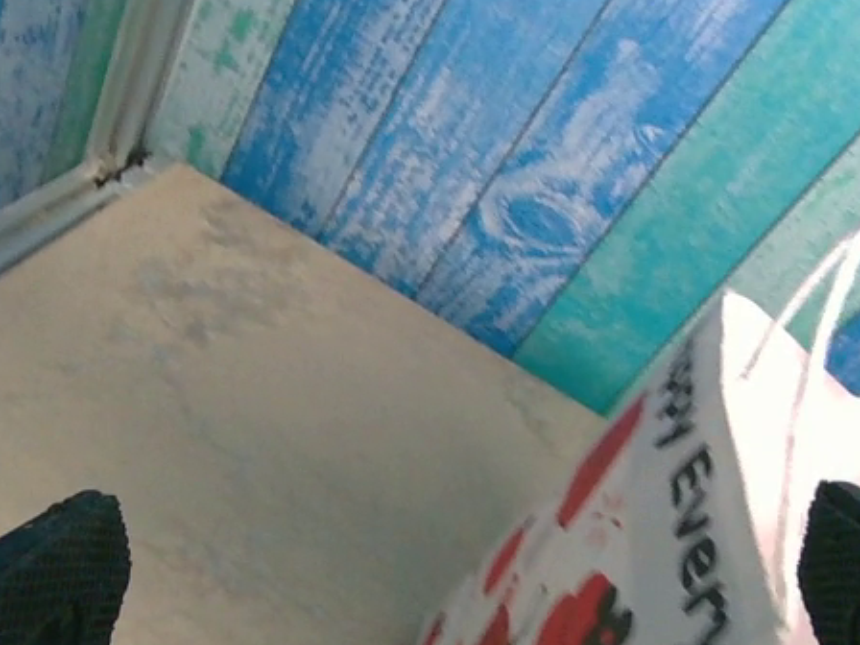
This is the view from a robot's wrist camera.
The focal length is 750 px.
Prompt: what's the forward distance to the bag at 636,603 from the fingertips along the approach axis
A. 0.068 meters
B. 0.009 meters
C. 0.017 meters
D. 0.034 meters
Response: A.

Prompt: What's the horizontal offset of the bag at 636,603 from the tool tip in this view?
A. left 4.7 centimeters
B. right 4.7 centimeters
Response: B.

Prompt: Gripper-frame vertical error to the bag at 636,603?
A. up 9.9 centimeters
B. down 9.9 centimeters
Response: B.

